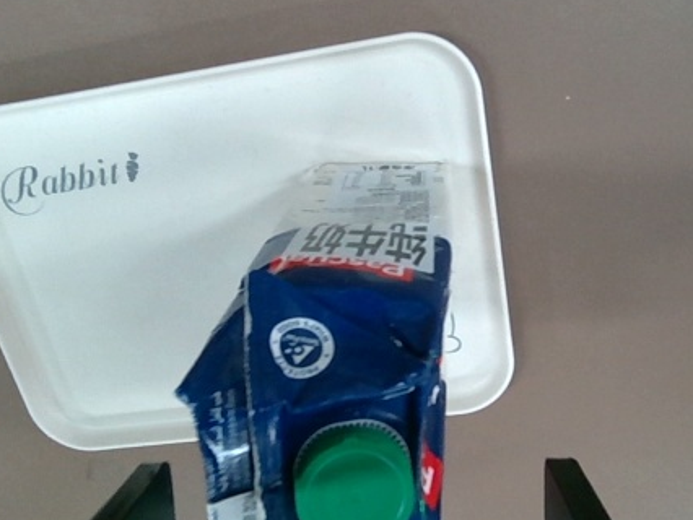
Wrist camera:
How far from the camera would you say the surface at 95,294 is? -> 15.1 inches from the camera.
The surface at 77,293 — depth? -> It's 15.2 inches away.
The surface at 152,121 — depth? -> Close to 13.4 inches.
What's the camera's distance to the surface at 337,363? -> It's roughly 6.5 inches from the lens.
